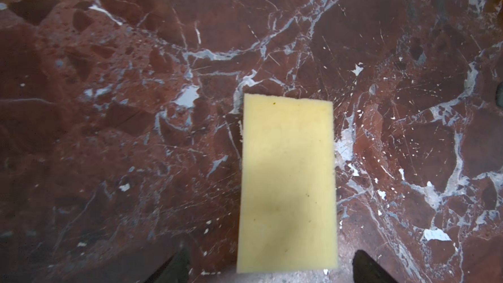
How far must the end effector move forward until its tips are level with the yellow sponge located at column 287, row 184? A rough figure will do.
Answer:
5 cm
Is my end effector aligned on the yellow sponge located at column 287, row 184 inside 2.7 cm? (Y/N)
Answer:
Y
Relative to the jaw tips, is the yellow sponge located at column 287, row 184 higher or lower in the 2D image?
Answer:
higher
